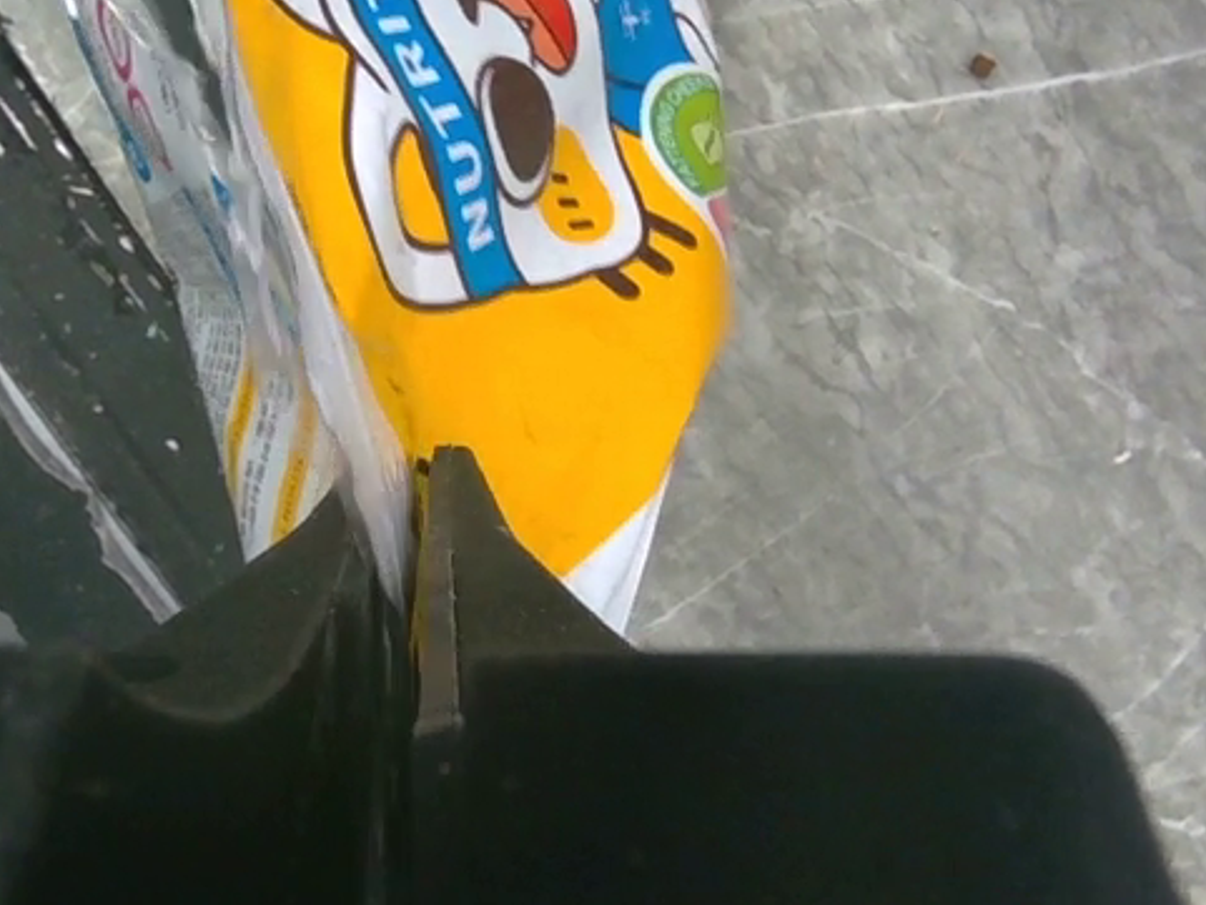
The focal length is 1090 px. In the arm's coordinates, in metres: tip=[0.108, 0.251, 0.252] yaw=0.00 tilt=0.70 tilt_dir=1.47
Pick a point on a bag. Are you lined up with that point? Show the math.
Bag: at (505, 106)
Going straight down, the gripper lands at: (385, 260)
Error right in the picture ≈ 0.014 m
Error up in the picture ≈ 0.049 m
Picture right, in the arm's axes = (cos(yaw), sin(yaw)) = (cos(0.00), sin(0.00)) = (1.000, 0.000)
Picture up, in the arm's axes = (-sin(yaw), cos(yaw)) = (0.000, 1.000)
Move = error right × picture right + error up × picture up = 0.014 × (1.000, 0.000) + 0.049 × (0.000, 1.000) = (0.014, 0.049) m
Goal = tip + move = (0.108, 0.251) + (0.014, 0.049) = (0.122, 0.300) m
Length of the move = √(0.014² + 0.049²) = 0.051 m
Lined up (within 0.02 m)? 0.051 ≥ 0.02, so no
